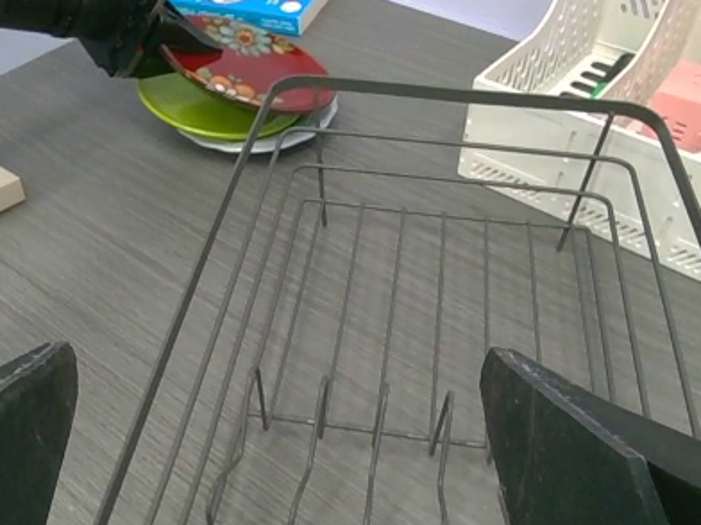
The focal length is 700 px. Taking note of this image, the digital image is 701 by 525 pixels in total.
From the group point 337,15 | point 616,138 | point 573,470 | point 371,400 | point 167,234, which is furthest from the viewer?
point 337,15

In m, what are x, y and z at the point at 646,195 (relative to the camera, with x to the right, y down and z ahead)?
(0.201, -0.046, 0.498)

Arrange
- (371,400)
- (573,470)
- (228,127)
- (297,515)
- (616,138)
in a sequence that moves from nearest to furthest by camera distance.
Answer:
1. (573,470)
2. (297,515)
3. (371,400)
4. (616,138)
5. (228,127)

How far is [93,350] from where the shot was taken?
1.455 feet

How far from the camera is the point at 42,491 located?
0.124m

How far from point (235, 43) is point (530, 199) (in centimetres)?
28.6

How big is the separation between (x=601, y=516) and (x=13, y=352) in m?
0.429

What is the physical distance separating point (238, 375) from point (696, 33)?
1.716ft

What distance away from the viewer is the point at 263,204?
55.3 cm

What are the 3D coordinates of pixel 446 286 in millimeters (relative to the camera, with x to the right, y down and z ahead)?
(66, 17, 497)

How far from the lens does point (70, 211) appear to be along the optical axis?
54.0cm

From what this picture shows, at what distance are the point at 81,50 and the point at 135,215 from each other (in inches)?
11.42

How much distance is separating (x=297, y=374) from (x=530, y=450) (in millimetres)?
324

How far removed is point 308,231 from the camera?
53.3 centimetres

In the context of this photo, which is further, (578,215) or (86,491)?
(578,215)

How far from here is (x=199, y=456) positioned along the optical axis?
1.291 ft

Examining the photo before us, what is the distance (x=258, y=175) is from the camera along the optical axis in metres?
0.579

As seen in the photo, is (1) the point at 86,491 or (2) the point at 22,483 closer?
(2) the point at 22,483

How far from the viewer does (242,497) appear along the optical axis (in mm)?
376

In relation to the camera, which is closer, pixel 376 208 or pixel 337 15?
pixel 376 208

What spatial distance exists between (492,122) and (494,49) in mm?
233

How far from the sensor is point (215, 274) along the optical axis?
49.8 centimetres

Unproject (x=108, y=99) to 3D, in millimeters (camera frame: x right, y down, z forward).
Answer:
(-234, -158, 660)
